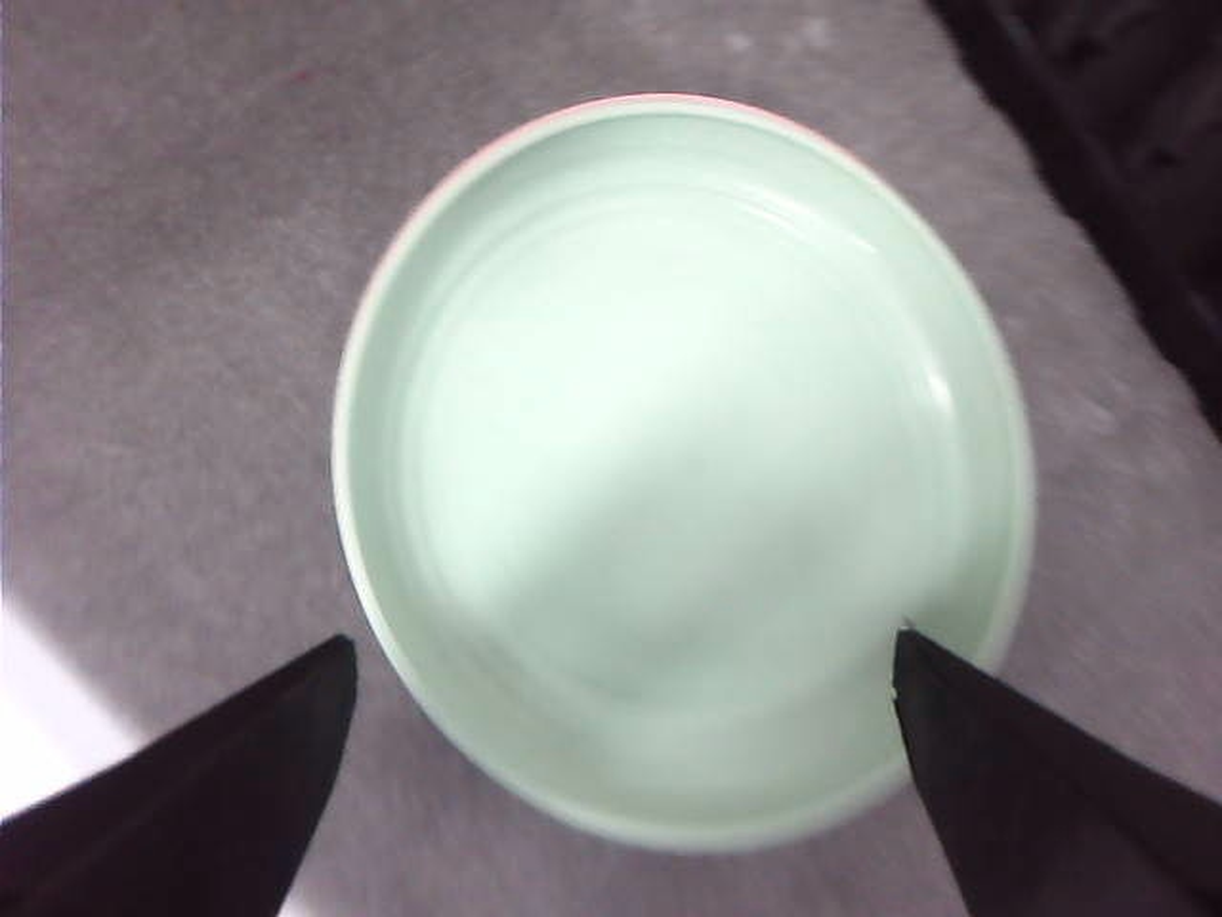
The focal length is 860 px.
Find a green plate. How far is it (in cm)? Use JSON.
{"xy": [686, 469], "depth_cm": 26.2}
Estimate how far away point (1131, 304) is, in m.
0.33
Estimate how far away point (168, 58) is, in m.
0.24
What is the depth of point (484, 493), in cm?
24.2
